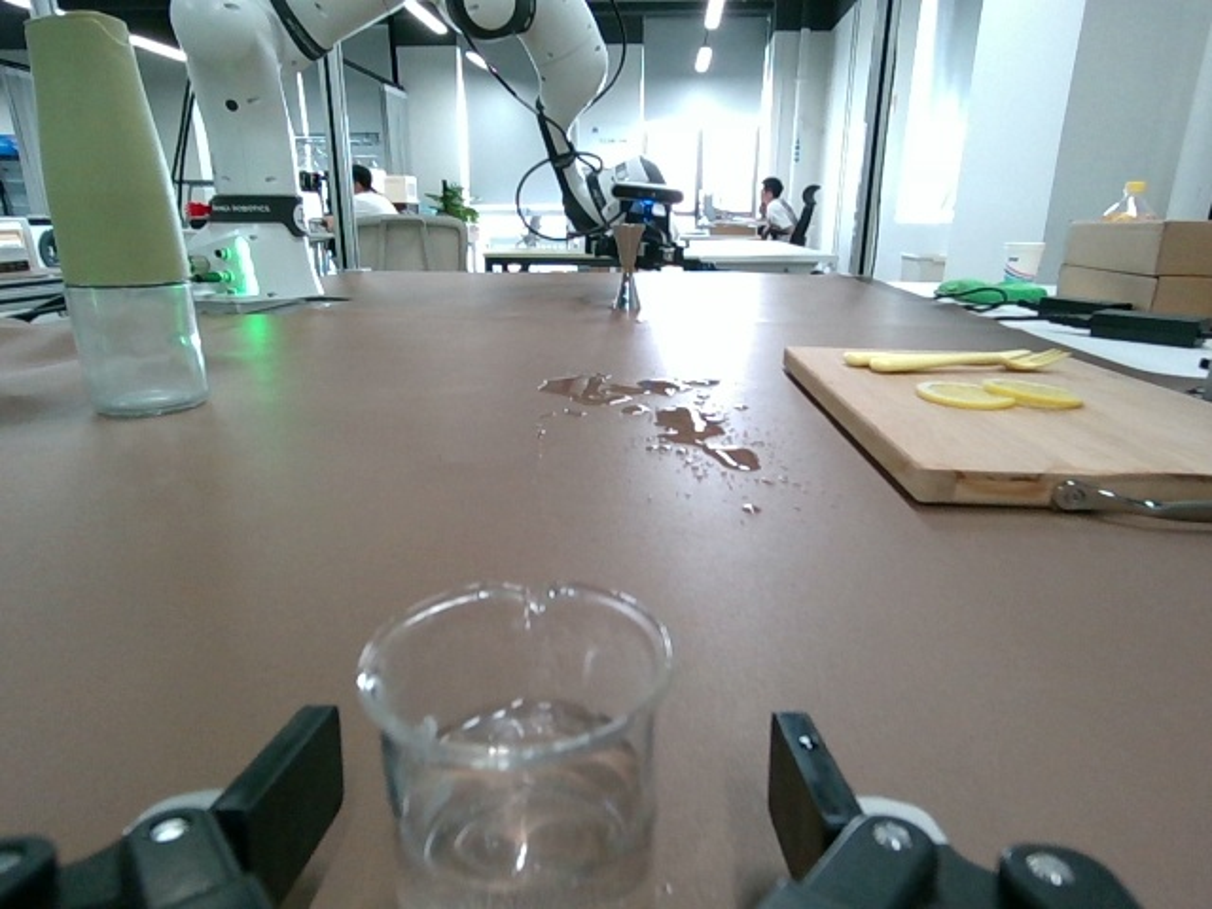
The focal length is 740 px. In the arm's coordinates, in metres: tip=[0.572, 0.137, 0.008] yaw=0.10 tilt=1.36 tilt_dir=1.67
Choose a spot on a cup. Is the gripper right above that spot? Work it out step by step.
Cup: pixel (512, 699)
Going straight down, the gripper lands at: (563, 762)
Gap right in the picture: about -0.016 m
Gap up in the picture: about 0.032 m
Picture right, in the arm's axes = (cos(yaw), sin(yaw)) = (cos(0.10), sin(0.10)) = (0.995, 0.100)
Picture up, in the arm's axes = (-sin(yaw), cos(yaw)) = (-0.100, 0.995)
Move = gap right * picture right + gap up * picture up = -0.016 * (0.995, 0.100) + 0.032 * (-0.100, 0.995) = (-0.019, 0.030) m
Target = tip + move = (0.572, 0.137) + (-0.019, 0.030) = (0.553, 0.167) m
Length of the move = sqrt((-0.019)^2 + 0.030^2) = 0.036 m
Lined up (within 0.02 m)? 0.036 >= 0.02, so no
